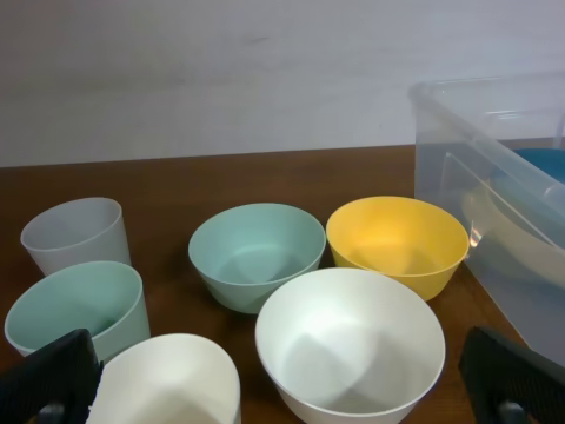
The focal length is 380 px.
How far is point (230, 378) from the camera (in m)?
0.215
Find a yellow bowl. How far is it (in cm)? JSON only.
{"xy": [396, 237], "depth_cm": 39.0}
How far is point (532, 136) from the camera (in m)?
0.434
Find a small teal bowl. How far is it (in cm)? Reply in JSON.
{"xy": [257, 245], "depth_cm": 39.3}
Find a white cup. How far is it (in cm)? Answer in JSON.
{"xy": [82, 222], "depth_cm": 33.9}
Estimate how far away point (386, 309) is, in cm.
27.7
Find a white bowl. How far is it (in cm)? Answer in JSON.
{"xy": [351, 339], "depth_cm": 28.2}
